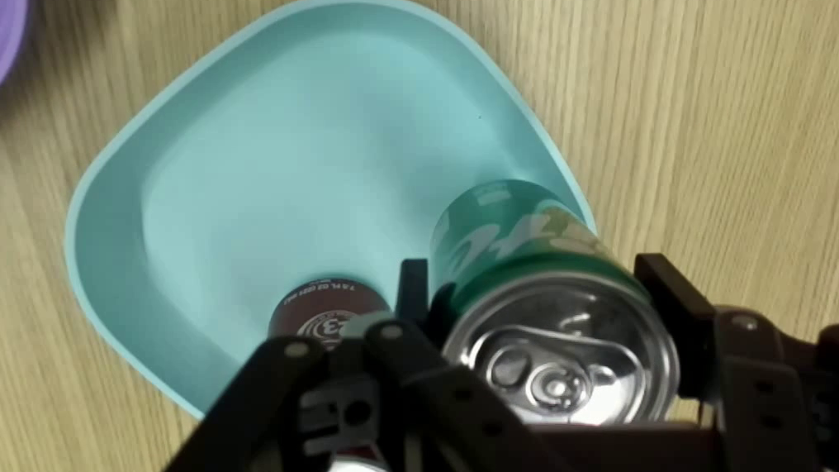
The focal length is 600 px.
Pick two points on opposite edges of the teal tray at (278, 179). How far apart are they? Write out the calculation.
Physical size: about 17.9 cm
Opposite edges: (74, 291), (508, 81)
Size in pixels = sqrt((508 - 74)^2 + (291 - 81)^2) = 482 px
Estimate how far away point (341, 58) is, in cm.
23.3
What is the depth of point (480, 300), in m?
0.13
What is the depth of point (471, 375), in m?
0.10
